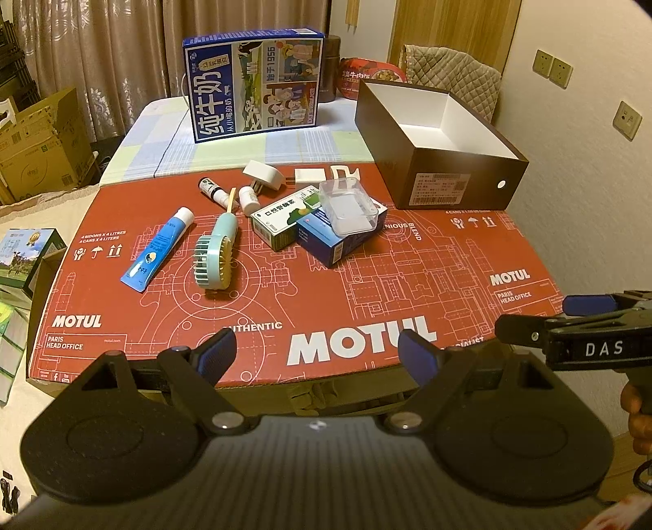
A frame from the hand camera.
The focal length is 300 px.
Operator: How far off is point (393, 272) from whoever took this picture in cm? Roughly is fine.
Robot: The camera is separated from point (393, 272) by 40 centimetres.
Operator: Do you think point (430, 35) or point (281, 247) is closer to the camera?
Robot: Out of point (430, 35) and point (281, 247), closest to the camera is point (281, 247).
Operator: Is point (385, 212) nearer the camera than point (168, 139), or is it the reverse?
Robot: Looking at point (385, 212) and point (168, 139), what sits nearer the lens is point (385, 212).
